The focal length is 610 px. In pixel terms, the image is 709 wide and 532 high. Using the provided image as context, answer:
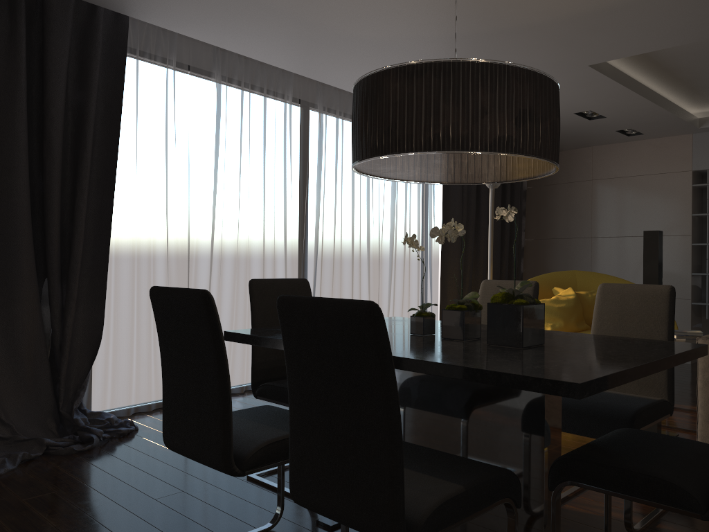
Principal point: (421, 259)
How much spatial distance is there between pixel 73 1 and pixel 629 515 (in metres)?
3.98

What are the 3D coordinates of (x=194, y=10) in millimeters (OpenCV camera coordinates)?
(-1308, -1444, 3520)

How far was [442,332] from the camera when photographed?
2.35 m

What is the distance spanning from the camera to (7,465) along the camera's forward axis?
301cm

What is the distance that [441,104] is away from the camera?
2.00 m

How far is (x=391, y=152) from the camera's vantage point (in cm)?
206

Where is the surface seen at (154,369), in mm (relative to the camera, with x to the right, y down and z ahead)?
(-1873, 767, 4263)

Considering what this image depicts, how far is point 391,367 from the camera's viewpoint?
4.41ft

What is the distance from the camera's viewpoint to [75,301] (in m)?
3.63

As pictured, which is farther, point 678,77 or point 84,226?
point 678,77

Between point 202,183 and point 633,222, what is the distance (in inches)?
188

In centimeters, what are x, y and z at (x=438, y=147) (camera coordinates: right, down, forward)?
(6, -37, 199)

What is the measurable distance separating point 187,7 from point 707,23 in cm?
305

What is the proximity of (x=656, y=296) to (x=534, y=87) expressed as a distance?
124 centimetres

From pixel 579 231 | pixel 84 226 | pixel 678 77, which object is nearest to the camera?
pixel 84 226

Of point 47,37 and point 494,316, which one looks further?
point 47,37

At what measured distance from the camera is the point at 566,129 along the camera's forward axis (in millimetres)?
6470

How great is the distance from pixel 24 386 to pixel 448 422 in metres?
2.61

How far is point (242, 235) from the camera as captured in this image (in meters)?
4.86

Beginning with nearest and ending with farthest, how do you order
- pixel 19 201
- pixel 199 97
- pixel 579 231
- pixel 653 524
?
1. pixel 653 524
2. pixel 19 201
3. pixel 199 97
4. pixel 579 231

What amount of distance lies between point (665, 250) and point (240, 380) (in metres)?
4.72

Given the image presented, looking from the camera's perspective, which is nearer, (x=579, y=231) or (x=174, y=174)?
(x=174, y=174)

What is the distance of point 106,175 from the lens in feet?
12.5
